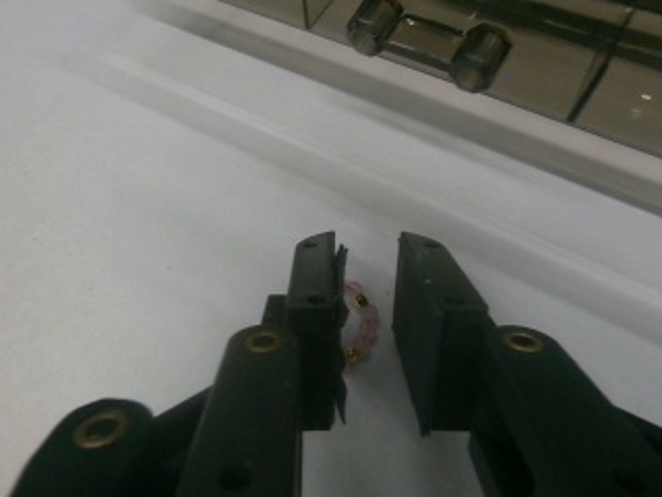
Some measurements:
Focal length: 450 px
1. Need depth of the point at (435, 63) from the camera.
100 millimeters.
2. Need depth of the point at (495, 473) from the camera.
65 millimeters.
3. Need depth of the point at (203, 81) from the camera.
160 millimeters.
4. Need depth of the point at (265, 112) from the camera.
152 millimeters.
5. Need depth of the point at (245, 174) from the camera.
141 millimeters.
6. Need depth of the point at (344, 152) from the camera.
144 millimeters.
